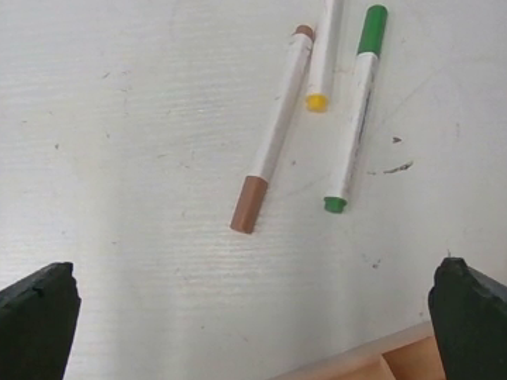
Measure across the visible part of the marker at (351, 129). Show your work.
Physical size ≈ 12.3 cm
Endpoints: (333, 211), (379, 6)
Apparent size = sqrt((379 - 333)^2 + (211 - 6)^2) = 210 px
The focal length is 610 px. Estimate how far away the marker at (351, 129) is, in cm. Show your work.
Distance from the camera = focal length * physical size / apparent size = 610 * 12.3 / 210 = 35.7 cm
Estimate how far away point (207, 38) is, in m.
0.353
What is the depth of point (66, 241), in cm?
33.2
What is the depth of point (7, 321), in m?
0.107
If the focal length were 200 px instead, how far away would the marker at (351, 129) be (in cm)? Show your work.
Distance from the camera = focal length * physical size / apparent size = 200 * 12.3 / 210 = 11.7 cm
